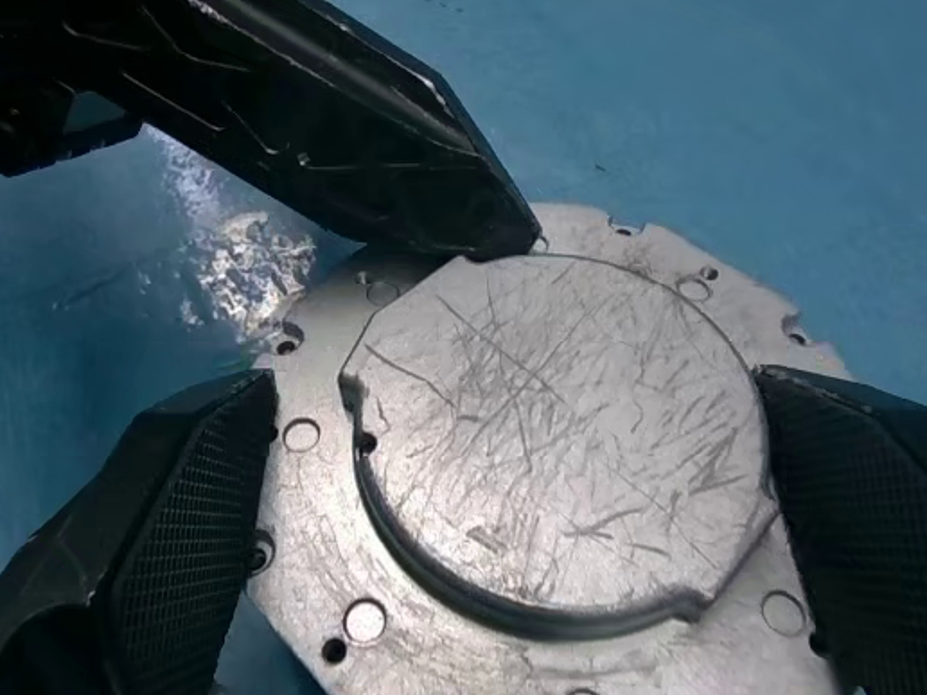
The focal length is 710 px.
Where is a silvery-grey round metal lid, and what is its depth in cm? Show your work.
Pixel: (559, 460)
Endpoints: (356, 469), (763, 418)
Apparent size = √((763 − 356)² + (469 − 418)²) = 410 px
True size ≈ 5.4 cm
Distance from the camera = focal length × true size ÷ apparent size = 710 × 5.4 ÷ 410 = 9.4 cm
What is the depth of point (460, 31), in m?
0.229
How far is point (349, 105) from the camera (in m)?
0.102
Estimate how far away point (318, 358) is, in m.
0.104
